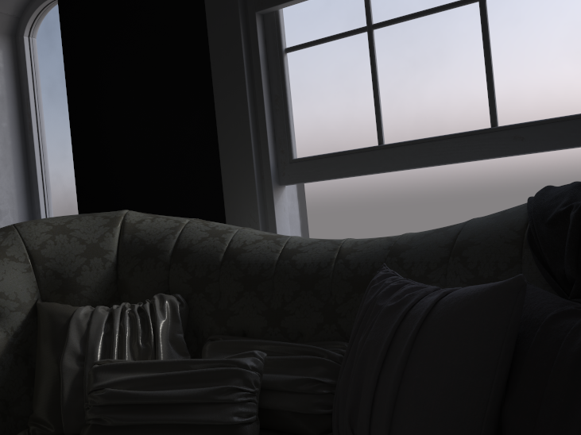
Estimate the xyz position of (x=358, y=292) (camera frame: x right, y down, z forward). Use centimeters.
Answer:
(20, 22, 206)

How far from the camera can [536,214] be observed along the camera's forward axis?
179 centimetres

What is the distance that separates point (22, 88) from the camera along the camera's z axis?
14.6 ft

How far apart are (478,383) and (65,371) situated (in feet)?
4.07

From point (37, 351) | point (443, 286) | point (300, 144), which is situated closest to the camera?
point (443, 286)

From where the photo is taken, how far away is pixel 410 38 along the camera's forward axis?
262 cm

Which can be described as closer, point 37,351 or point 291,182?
point 37,351

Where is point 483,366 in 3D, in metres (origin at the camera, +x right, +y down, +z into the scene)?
(0.40, 0.31, 1.48)

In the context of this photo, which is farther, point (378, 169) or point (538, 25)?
point (378, 169)

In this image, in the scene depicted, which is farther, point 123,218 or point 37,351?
point 123,218

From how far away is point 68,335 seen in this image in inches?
85.6

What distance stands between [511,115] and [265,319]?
1083mm

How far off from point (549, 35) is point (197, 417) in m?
1.65

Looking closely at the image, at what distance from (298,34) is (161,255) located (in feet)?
3.60

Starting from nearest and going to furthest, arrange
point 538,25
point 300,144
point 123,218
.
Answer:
point 538,25, point 123,218, point 300,144

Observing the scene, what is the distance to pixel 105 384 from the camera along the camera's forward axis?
6.31 feet

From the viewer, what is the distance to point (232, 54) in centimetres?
294

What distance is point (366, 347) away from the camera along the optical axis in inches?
66.0

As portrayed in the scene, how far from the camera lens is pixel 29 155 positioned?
4455 millimetres

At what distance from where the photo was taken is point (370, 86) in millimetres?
2721

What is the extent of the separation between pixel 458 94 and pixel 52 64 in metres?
2.80

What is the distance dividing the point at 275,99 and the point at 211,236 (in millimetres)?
760

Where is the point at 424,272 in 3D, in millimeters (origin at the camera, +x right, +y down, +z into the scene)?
(366, 151, 1954)
